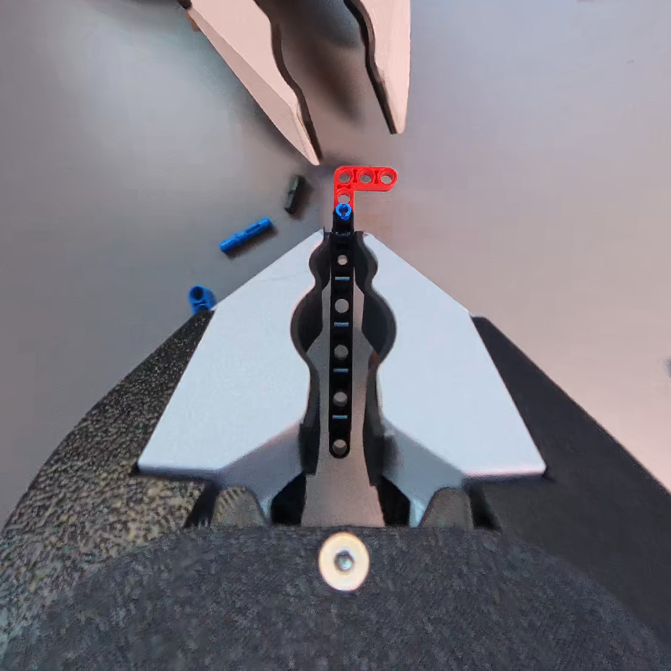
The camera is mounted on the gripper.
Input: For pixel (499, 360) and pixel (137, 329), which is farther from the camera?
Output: pixel (137, 329)
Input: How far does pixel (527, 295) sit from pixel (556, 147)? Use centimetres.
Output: 6.6 cm
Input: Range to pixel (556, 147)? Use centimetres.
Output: 16.2 cm
